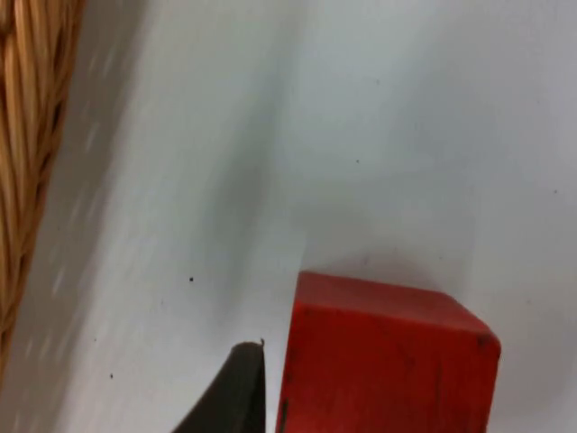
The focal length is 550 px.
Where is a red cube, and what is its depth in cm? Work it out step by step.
Pixel: (389, 362)
Endpoints: (287, 351), (495, 382)
Apparent size = √((495 − 287)² + (382 − 351)²) = 210 px
True size ≈ 4.9 cm
Depth = focal length × true size / apparent size = 550 × 4.9 / 210 = 12.8 cm
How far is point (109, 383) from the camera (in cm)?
18.6
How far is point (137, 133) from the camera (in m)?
0.180
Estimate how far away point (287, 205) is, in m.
0.179
